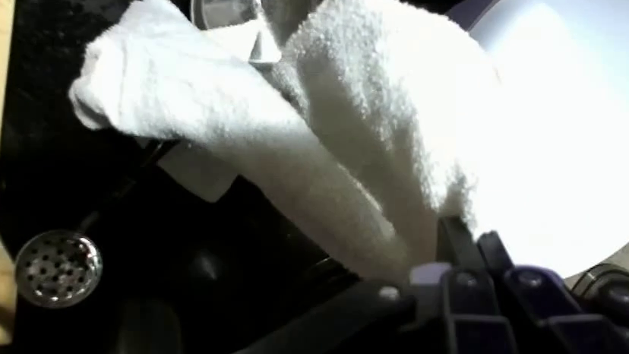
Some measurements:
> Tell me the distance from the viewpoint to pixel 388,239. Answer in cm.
about 17.9 centimeters
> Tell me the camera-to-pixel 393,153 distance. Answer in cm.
about 17.1 centimeters
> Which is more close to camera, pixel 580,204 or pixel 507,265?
pixel 507,265
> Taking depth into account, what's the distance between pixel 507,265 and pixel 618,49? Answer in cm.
about 41.4 centimeters
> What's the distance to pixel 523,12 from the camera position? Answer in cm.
about 47.8 centimeters
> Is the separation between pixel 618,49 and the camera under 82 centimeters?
yes
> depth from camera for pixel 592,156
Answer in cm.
about 50.6 centimeters
